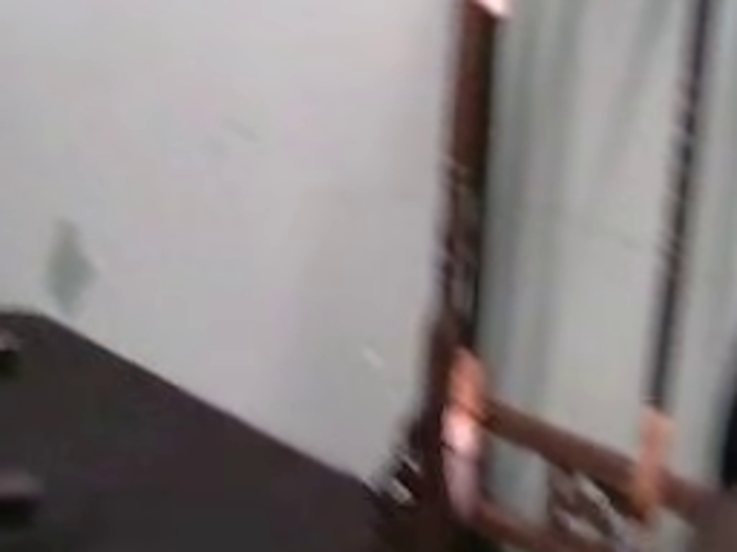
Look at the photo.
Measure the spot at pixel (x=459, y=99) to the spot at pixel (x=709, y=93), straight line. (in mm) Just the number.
99
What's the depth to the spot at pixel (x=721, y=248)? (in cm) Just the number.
45
